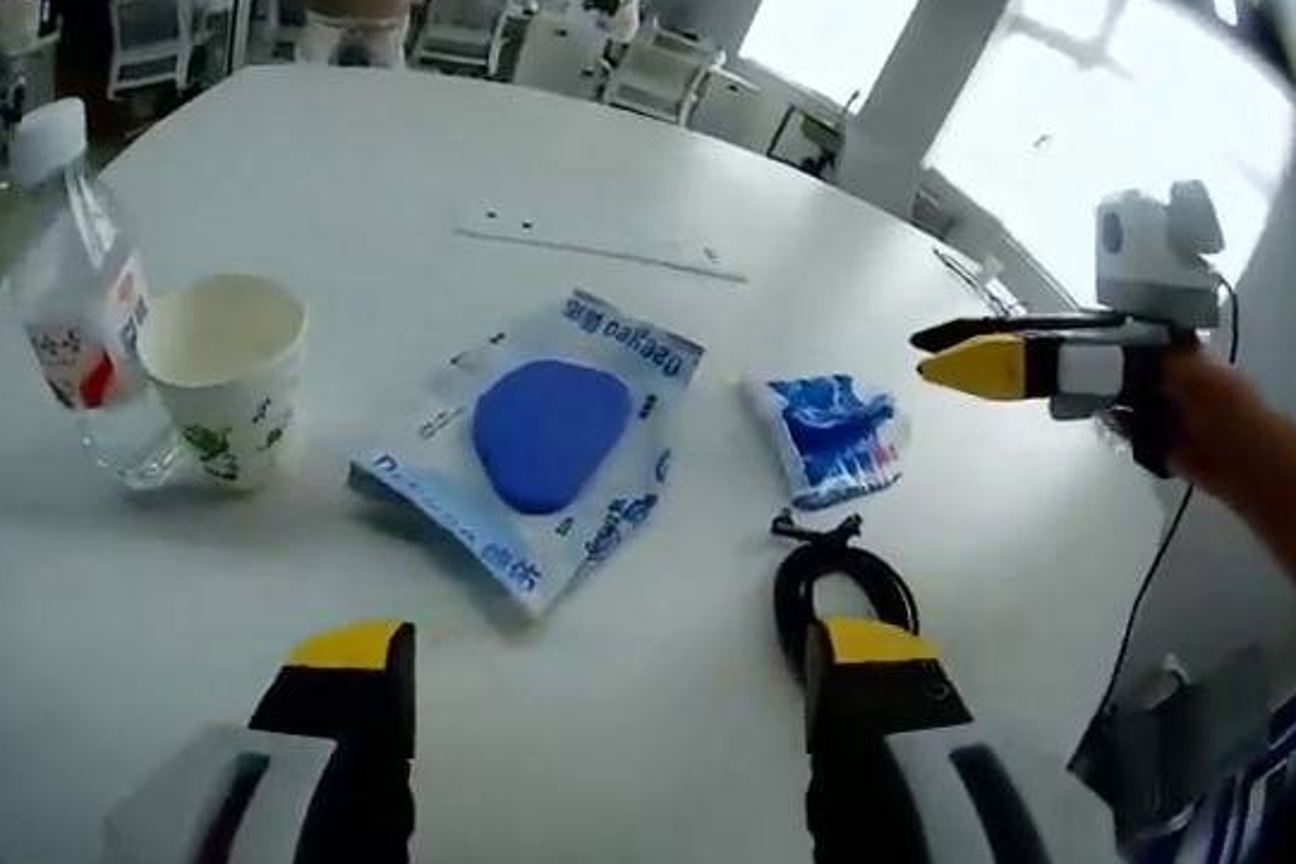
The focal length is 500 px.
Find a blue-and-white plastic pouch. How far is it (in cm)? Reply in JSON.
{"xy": [418, 458], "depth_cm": 22.4}
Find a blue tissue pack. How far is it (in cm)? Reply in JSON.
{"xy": [839, 432], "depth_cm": 33.7}
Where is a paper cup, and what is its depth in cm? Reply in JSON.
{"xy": [221, 343], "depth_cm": 17.4}
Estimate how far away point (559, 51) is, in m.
2.421
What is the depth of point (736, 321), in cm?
43.2
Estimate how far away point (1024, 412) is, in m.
0.609
